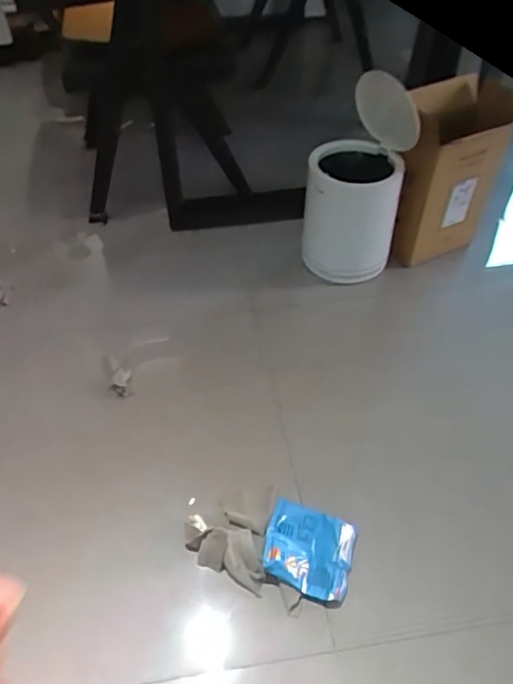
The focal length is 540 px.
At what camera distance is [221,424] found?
5.155 feet

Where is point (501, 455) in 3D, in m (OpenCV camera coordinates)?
(0.674, 0.313, 1.498)

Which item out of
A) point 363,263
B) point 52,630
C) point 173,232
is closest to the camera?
point 52,630

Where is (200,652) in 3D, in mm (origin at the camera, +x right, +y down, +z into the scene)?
(-88, 492, 862)

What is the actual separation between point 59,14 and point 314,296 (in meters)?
1.041

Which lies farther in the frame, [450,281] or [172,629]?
[450,281]

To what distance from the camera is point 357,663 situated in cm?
83.7

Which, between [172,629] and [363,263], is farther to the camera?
[363,263]

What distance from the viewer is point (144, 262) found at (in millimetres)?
1672

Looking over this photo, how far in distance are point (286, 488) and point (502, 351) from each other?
0.808m

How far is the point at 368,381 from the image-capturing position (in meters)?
1.548

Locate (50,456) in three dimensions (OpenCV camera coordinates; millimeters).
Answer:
(-451, 251, 1193)

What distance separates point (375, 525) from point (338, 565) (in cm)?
63.0

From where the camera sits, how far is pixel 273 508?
99.8 cm

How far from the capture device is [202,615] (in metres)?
0.892

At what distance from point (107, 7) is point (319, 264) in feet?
2.677

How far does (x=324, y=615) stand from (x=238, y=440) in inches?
27.14

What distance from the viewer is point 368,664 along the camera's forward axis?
0.838m

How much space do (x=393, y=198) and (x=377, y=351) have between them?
0.439 meters

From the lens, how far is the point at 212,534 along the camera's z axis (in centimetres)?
93.9

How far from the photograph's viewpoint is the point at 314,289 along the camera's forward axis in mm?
1447

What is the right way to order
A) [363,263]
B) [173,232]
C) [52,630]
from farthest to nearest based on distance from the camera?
[173,232] > [363,263] > [52,630]

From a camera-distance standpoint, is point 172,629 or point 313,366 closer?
point 172,629
